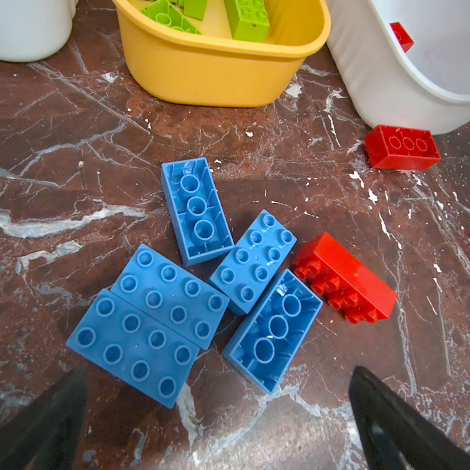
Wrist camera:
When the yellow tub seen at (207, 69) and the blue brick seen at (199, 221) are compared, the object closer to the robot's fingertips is the blue brick.
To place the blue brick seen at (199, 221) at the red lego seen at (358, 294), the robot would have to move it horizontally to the right in the image.
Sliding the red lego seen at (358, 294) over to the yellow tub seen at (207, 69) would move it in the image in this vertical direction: up.
